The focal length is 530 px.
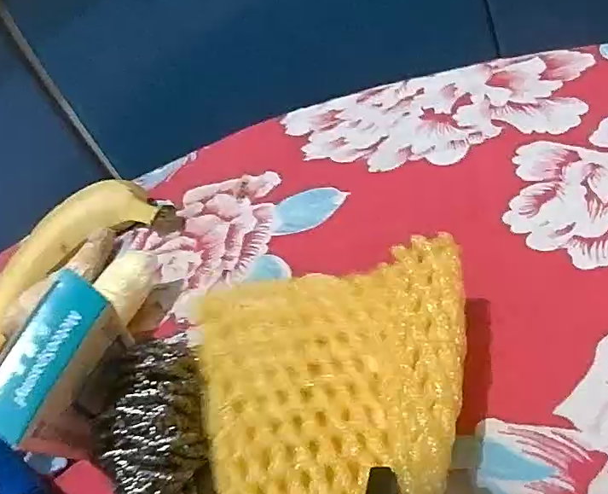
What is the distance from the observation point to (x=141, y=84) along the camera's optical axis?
50.7 cm

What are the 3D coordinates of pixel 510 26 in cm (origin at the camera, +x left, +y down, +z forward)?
(-24.1, -29.1, 58.8)

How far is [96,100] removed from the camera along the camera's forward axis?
0.50m

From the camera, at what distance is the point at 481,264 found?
17.5 cm

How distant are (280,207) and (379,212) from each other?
5.8 centimetres

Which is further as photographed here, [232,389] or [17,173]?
[17,173]

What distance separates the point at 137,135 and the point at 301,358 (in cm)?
45.1

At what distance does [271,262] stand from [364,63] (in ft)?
1.34

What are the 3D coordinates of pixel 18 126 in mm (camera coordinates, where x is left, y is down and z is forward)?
(301, -136, 481)

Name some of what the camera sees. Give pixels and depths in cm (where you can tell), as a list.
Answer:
- steel scourer (155,443): 14.3 cm
- yellow foam net (330,374)

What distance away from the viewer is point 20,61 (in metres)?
0.45

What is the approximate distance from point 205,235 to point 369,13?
382mm

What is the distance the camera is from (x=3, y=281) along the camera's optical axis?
12.21 inches

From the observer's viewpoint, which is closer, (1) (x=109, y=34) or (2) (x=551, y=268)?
(2) (x=551, y=268)

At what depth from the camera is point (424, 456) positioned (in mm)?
117

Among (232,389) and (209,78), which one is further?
(209,78)

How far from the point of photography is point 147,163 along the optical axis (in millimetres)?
553

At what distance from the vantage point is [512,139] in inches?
8.73
